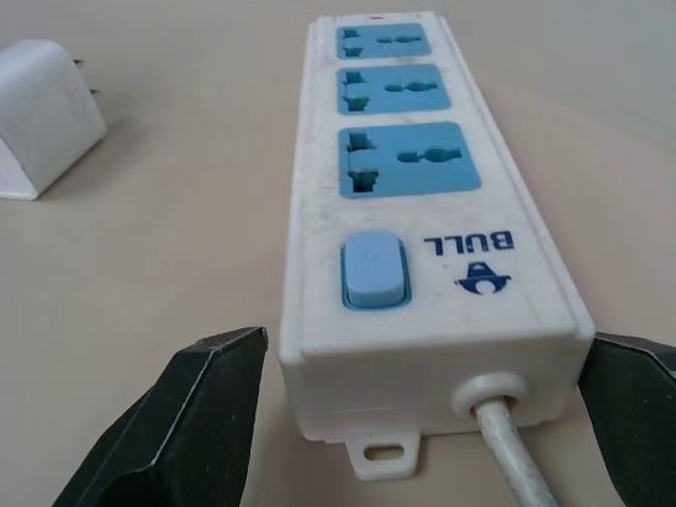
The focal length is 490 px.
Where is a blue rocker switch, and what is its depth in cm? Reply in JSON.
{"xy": [374, 268], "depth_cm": 8.9}
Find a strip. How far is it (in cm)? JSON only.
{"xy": [415, 204], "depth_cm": 10.6}
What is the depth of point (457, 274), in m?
0.092
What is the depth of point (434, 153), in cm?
12.2
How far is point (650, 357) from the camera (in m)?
0.074
